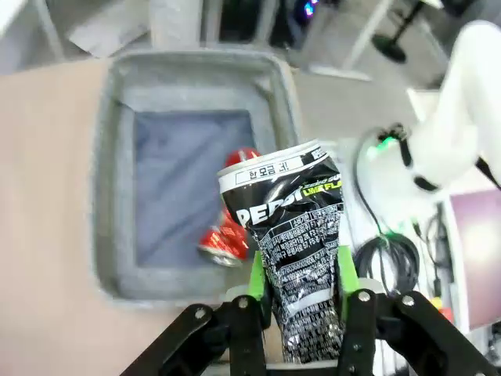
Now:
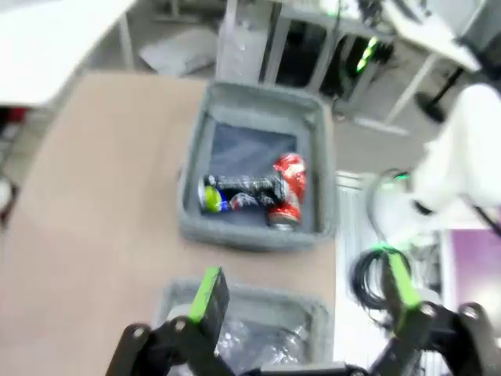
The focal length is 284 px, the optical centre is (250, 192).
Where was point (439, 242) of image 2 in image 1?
[441, 212]
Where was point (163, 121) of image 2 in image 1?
[66, 125]
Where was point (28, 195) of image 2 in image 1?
out of view
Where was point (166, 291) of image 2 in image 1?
out of view
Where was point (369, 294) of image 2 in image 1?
hidden
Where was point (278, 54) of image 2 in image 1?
[217, 10]
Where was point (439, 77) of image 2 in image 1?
[395, 17]
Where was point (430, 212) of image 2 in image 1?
[436, 188]
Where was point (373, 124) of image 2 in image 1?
[331, 73]
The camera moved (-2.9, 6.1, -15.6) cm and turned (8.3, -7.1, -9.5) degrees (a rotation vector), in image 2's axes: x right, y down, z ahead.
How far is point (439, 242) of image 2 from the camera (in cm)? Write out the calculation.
In image 1: (441, 212)
Lens distortion: too large to triangulate
Depth ≈ 63.3 cm
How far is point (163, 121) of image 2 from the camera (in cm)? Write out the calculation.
In image 1: (66, 125)
Lens distortion: too large to triangulate
Depth ≈ 53.3 cm
